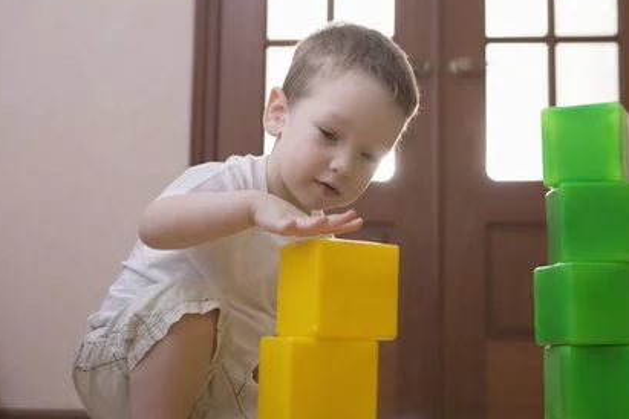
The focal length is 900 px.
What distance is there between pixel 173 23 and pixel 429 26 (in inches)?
31.6

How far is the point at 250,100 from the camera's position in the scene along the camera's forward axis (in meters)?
2.82

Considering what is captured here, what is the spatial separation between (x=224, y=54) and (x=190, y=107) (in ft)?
0.65

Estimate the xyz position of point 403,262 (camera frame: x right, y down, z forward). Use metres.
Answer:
(0.27, 0.16, 2.70)

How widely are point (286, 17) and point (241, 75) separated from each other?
245 mm

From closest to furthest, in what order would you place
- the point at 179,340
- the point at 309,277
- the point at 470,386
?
the point at 309,277, the point at 179,340, the point at 470,386

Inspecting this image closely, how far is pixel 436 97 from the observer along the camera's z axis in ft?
9.09

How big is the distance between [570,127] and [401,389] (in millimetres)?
1501

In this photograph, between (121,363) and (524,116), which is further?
(524,116)

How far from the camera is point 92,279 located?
9.09ft

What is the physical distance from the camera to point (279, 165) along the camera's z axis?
1228 mm

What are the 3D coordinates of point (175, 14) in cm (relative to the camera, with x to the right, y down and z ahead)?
(-44, -61, 288)

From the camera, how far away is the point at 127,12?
2892mm

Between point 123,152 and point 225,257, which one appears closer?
point 225,257

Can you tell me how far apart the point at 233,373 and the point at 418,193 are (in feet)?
4.93

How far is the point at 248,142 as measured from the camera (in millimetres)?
2785

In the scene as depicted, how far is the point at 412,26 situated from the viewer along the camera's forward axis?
2804 millimetres

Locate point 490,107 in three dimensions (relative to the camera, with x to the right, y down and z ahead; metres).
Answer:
(0.55, -0.32, 2.79)

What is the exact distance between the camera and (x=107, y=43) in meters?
2.89

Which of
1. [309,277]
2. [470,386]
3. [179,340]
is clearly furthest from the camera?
[470,386]

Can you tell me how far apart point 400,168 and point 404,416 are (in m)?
0.74

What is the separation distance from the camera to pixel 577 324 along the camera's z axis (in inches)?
46.7

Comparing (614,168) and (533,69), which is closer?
(614,168)
